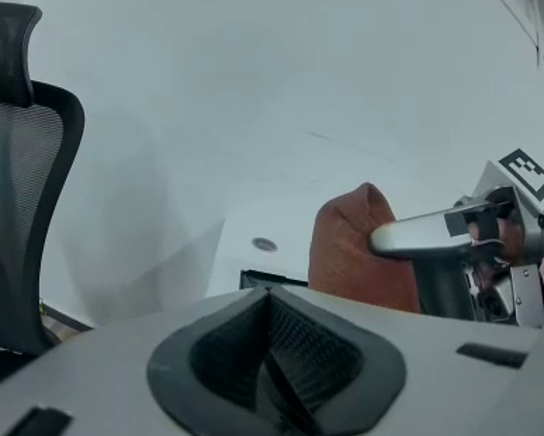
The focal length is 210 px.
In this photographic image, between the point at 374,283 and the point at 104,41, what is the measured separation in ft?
2.80

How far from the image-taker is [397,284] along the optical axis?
0.15m

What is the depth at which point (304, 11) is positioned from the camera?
44.0 centimetres

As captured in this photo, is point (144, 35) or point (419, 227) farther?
point (144, 35)

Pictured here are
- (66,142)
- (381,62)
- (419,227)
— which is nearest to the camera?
(419,227)

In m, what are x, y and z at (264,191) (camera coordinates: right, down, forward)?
(-0.020, -0.076, 0.618)

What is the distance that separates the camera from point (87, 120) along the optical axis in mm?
479

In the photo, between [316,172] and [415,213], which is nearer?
[316,172]

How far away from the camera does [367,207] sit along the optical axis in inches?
7.14

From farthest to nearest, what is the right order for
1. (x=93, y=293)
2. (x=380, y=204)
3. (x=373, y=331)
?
(x=93, y=293)
(x=380, y=204)
(x=373, y=331)

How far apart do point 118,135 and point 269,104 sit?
456mm

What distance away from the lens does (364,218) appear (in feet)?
0.59

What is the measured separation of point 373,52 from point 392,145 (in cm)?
30.2

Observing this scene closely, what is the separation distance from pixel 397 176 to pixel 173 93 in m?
0.74

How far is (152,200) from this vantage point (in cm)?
59.0

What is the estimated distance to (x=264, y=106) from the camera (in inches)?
20.94

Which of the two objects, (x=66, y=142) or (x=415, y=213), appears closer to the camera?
(x=66, y=142)

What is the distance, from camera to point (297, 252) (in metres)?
0.57

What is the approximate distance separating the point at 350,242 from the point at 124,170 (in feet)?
2.13

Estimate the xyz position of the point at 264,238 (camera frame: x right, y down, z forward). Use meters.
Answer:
(-0.019, 0.057, 0.587)

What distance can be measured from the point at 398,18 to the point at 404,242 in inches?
31.40

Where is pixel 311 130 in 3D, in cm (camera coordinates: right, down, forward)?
(11.5, -24.9, 56.9)

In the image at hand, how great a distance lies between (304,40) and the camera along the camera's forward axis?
0.47m
